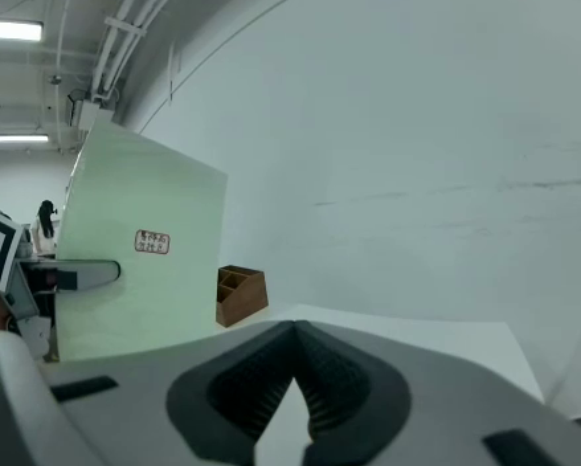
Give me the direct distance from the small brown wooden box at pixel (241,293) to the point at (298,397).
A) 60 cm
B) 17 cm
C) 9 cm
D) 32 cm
D
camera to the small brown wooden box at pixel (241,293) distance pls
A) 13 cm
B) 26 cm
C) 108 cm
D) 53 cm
D
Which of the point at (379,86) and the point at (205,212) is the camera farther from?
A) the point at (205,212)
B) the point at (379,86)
B
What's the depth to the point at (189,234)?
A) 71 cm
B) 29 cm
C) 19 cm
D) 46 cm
B
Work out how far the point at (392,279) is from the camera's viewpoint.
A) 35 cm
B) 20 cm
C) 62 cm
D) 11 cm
C
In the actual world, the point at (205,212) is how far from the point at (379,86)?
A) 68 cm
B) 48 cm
A
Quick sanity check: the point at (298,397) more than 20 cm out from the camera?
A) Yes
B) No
A
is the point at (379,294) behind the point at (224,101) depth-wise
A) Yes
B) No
B
